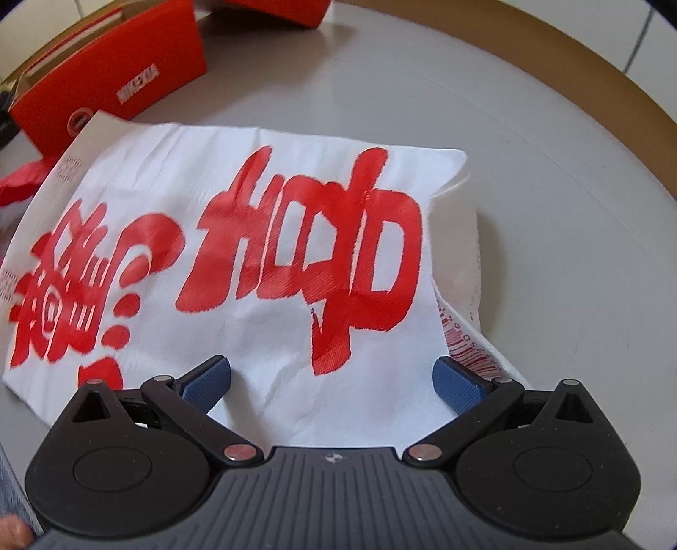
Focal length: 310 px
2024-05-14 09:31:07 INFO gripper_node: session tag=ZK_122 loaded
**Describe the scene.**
A white bag with bold red lettering-like markings lies on a smooth grey surface with a brown edge. Red boxes sit behind it at the upper left. The black gripper's two fingers, with blue pads, reach in from the bottom.

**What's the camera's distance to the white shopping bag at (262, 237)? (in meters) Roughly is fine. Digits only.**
0.17

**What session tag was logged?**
ZK_122

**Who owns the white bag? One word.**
Unknown

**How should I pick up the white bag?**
Pinch a raised fold or edge gently and lift slowly so it doesn't tear.

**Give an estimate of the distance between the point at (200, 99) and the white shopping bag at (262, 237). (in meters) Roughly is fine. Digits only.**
0.19

